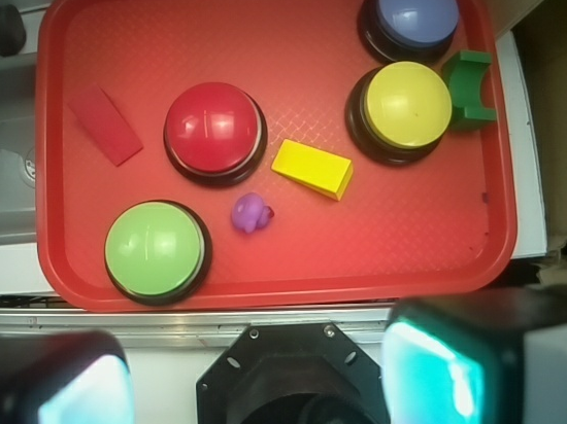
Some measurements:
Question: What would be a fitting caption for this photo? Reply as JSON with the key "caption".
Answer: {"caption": "Colourful domed buttons and small blocks on a red tray"}

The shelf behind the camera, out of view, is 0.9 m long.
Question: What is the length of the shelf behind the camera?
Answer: 0.9 m

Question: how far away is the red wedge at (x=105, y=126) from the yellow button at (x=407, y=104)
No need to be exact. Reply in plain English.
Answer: Looks like 25 centimetres.

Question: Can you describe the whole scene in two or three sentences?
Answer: A red tray seen from above holds four domed buttons in red, green, yellow and blue, along with a few coloured blocks and a small purple figure. Dark gripper parts with a bright teal glow show at the bottom of the view. A grey surface is partly visible to the left of the tray.

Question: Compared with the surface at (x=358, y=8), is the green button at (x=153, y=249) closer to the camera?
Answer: Yes

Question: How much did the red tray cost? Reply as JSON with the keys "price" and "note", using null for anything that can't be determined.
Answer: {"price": null, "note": "The tray's price can't be told from the photo."}

